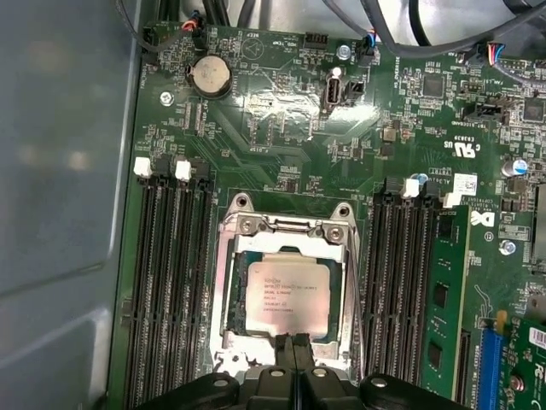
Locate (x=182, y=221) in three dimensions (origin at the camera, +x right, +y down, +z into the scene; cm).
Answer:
(-4.7, 0.7, 18.1)

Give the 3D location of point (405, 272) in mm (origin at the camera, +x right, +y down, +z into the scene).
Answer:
(72, 34, 181)

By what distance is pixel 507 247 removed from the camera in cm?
18.4

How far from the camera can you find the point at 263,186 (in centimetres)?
18.5

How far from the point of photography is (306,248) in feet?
0.582

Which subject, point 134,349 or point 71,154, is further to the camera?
point 134,349

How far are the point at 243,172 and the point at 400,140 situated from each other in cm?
8.8

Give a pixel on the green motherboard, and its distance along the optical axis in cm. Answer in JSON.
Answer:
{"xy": [290, 112], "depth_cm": 18.6}

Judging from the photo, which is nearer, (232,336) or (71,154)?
(71,154)

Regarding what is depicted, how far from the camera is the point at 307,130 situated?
18.6 centimetres

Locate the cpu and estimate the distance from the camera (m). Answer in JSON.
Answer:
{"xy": [283, 295], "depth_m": 0.175}

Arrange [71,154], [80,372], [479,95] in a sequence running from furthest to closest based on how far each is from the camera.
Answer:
[479,95], [80,372], [71,154]

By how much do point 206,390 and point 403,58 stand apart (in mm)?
188

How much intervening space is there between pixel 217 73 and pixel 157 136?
0.154 feet

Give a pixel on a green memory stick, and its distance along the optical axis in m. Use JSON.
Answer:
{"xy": [444, 299], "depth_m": 0.164}

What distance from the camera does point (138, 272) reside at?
7.10 inches

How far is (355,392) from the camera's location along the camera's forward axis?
10.4 cm

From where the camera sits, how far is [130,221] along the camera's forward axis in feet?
0.595

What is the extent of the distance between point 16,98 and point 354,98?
5.98 inches

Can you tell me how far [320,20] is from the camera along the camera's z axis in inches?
7.89
